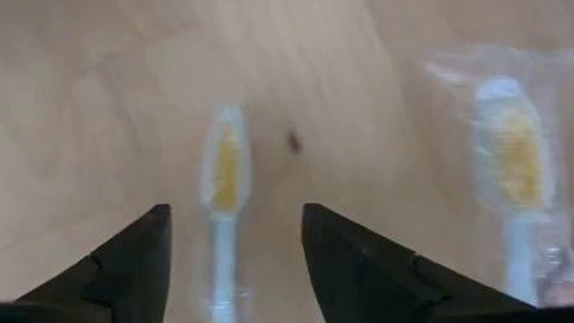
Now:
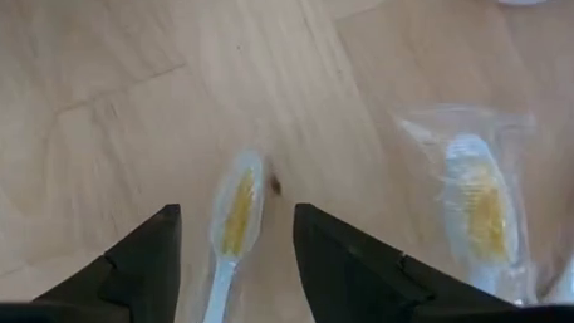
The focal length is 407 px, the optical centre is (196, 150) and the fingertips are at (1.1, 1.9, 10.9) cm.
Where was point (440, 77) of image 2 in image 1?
[469, 18]
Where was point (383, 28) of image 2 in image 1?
out of view
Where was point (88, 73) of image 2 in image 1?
[101, 37]
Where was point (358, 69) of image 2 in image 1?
[380, 18]
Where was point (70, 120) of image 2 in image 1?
[83, 85]
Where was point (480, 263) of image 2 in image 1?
[511, 211]
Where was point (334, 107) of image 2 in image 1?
[355, 59]
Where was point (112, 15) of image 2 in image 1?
out of view
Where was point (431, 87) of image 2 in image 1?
[460, 29]
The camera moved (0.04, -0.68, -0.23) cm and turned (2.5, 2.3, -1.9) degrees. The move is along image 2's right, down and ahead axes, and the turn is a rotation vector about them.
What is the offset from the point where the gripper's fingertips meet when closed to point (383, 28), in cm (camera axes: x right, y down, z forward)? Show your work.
Same point in image 1: out of view, so can't triangulate
Depth by eye: about 12.2 cm
Right of the camera = (x - centre x) * depth / focal length = (383 - 196) * 12.2 / 407 = 5.6 cm
Down from the camera = (y - centre y) * depth / focal length = (28 - 150) * 12.2 / 407 = -3.7 cm
Offset = (right, down, depth) - fingertips = (5.6, -3.7, 12.2) - (1.1, 1.9, 10.9) = (4.5, -5.6, 1.3) cm
Is that point where the fingertips would close? no
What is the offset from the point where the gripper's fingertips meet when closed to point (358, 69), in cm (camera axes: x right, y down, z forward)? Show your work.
Same point in image 1: (380, 18)
Lens distortion: small
Corrected for the turn = (380, 18) rotated by (-2.5, -2.3, 1.9) degrees = (362, 45)
Shift in y = 45 - 69 = -24 px
Pixels from centre = 45 - 150 = -105 px
Depth = (focal length * move down - pixels from centre * move ahead) / shift = (407 * (-0.68) - (-105) * (-0.23)) / (-24) = (-276.76 - 24.15) / (-24) = -300.91 / (-24) = 12.5 cm
Right of the camera = (x - centre x) * depth / focal length = (358 - 196) * 12.5 / 407 = 5.0 cm
Down from the camera = (y - centre y) * depth / focal length = (69 - 150) * 12.5 / 407 = -2.5 cm
Offset = (right, down, depth) - fingertips = (5.0, -2.5, 12.5) - (1.1, 1.9, 10.9) = (3.9, -4.4, 1.6) cm
Is that point where the fingertips would close? no
